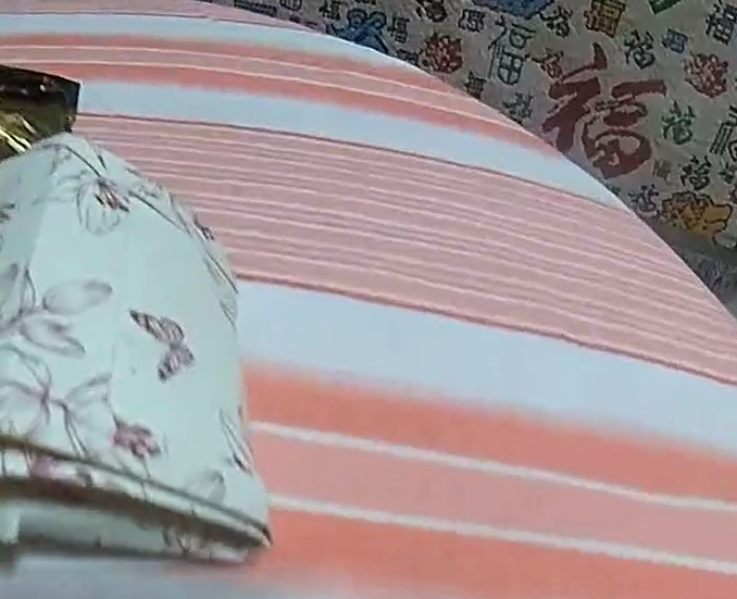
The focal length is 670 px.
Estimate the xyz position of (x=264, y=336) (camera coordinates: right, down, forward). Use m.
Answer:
(-0.025, 0.009, 0.159)

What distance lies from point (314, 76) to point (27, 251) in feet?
0.644

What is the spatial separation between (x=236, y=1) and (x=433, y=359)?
0.520 metres

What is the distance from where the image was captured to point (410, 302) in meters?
0.180

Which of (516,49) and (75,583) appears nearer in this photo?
(75,583)

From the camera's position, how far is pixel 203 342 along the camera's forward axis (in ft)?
0.408

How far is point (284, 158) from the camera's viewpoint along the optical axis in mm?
221

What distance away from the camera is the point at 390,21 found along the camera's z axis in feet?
1.887

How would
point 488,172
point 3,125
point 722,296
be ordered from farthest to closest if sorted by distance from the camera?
point 722,296
point 488,172
point 3,125

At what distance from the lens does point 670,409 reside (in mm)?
177

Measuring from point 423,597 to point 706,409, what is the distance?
0.113m

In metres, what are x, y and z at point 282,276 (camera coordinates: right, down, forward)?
(-0.023, -0.006, 0.176)

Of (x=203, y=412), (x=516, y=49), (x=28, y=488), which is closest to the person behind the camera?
(x=28, y=488)

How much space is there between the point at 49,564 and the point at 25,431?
0.040 meters

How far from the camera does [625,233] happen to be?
0.239 metres

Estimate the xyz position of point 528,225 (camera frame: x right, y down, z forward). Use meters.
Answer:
(0.055, -0.026, 0.223)

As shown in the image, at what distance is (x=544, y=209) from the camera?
0.235 m

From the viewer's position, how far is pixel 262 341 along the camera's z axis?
0.157m

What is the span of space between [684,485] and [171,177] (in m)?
0.173

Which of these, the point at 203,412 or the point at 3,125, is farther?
the point at 3,125

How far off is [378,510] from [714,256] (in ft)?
2.267

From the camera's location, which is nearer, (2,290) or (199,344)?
(2,290)

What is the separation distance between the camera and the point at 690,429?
0.173 meters
